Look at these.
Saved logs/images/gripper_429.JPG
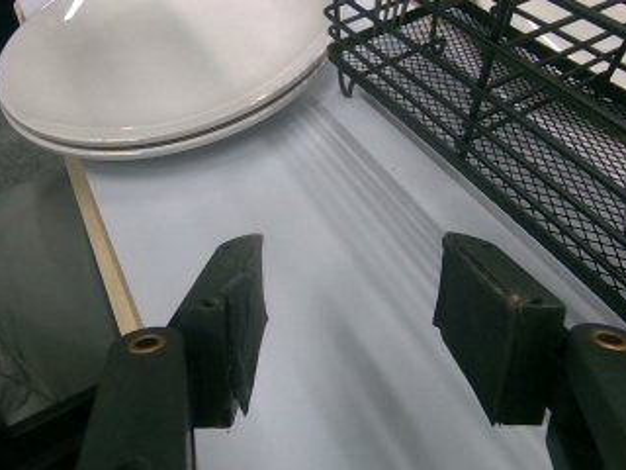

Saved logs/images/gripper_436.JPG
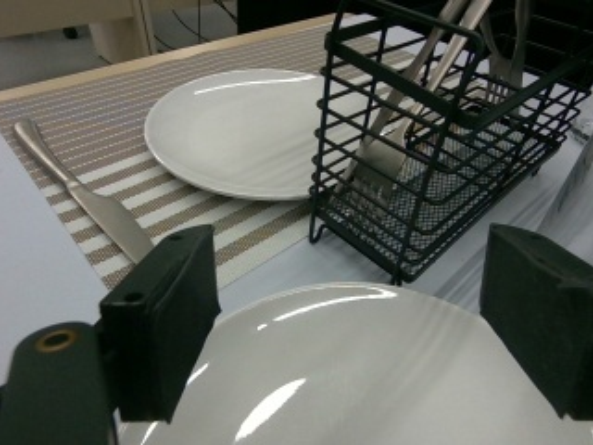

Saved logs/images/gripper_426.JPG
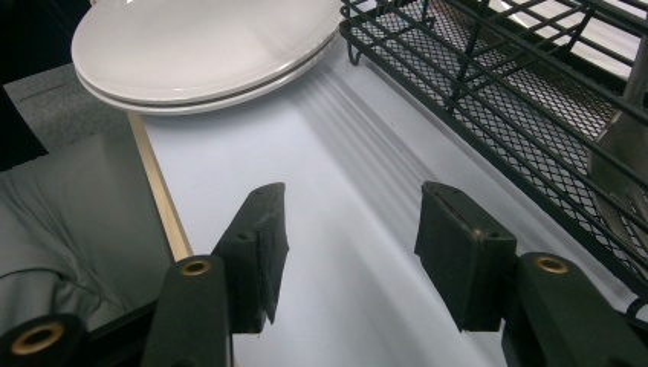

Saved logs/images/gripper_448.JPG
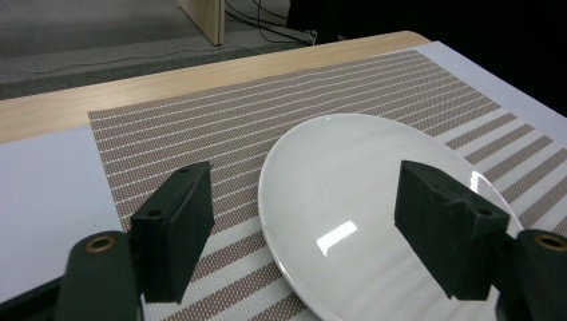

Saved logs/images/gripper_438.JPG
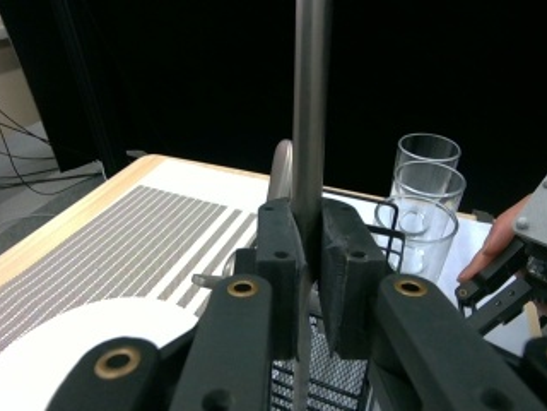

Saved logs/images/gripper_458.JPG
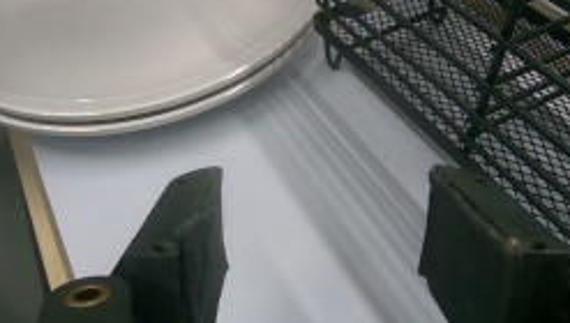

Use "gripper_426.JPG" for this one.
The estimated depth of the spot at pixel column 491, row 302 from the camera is 7.2 cm.
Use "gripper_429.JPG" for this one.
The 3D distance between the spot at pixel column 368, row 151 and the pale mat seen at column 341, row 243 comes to 5.4 cm.
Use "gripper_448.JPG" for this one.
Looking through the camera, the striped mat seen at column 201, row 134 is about 25.3 cm away.
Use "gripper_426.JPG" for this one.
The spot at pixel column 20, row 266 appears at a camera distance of 16.3 cm.
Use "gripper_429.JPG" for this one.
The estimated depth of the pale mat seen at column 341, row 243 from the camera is 17.9 cm.
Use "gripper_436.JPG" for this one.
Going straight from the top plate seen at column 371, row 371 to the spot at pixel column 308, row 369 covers 3.0 cm.
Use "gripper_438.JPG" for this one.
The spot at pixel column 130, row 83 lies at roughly 140.6 cm from the camera.
